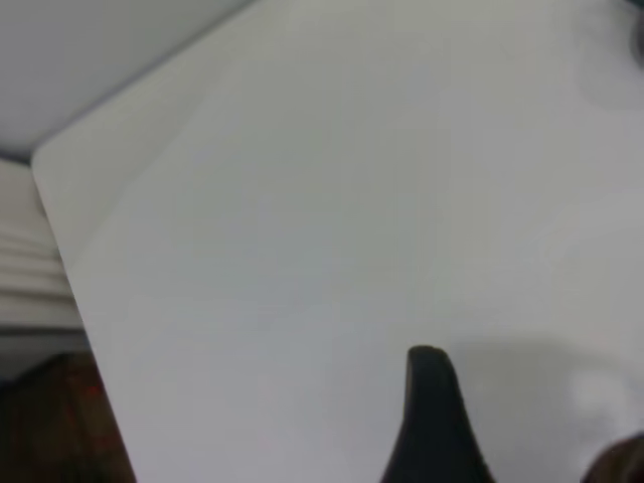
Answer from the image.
From the viewpoint of this photo, pixel (61, 176) is 72 cm away.
Seen from the camera, pixel (334, 77) lies at a depth of 63 cm.
The estimated depth of pixel (20, 95) from the camera is 68 cm.
Between pixel (15, 392) and pixel (90, 60), the one closer to the camera is pixel (90, 60).
